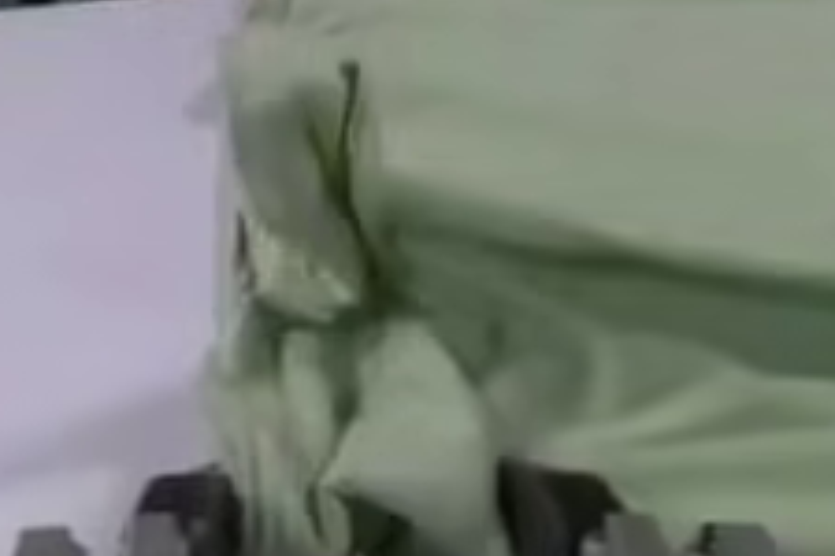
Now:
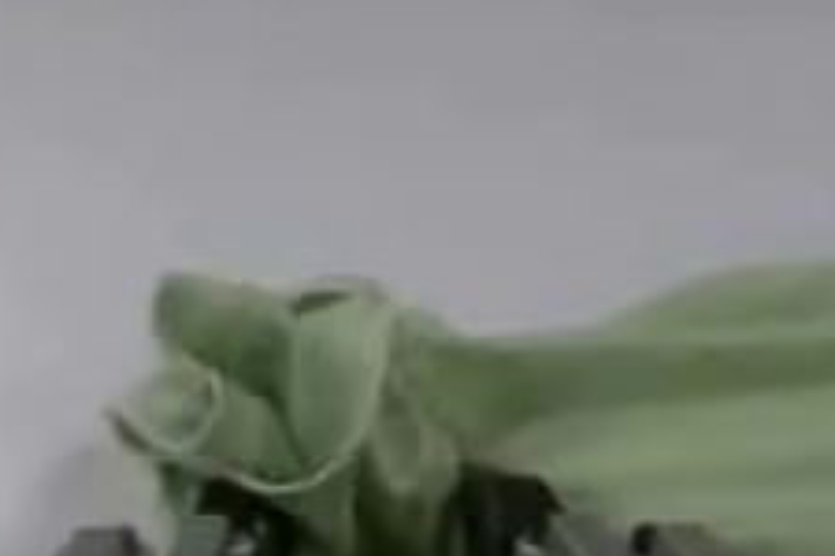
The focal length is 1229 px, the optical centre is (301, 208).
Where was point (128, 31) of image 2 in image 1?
out of view
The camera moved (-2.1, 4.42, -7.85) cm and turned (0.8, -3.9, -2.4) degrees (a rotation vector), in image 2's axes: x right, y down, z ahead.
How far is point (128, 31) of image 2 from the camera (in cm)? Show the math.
Same point in image 1: out of view, so can't triangulate
Estimated depth ≈ 46.7 cm
